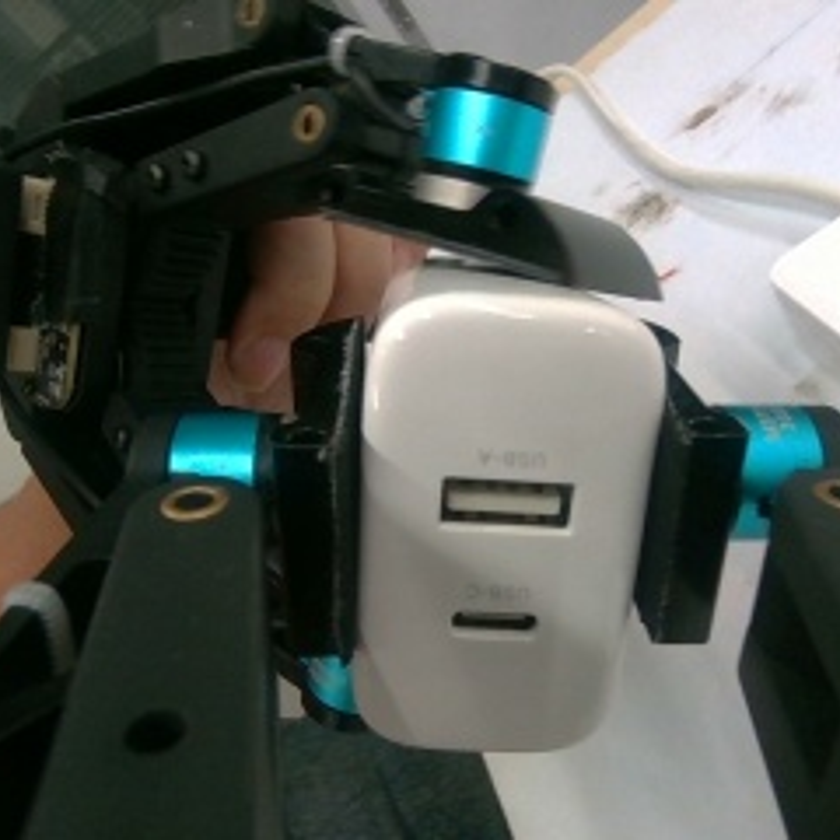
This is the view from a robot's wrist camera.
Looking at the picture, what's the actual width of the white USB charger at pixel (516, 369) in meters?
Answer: 0.034 m
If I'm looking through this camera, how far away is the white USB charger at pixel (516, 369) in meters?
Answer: 0.086 m
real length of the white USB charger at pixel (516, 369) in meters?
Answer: 0.060 m
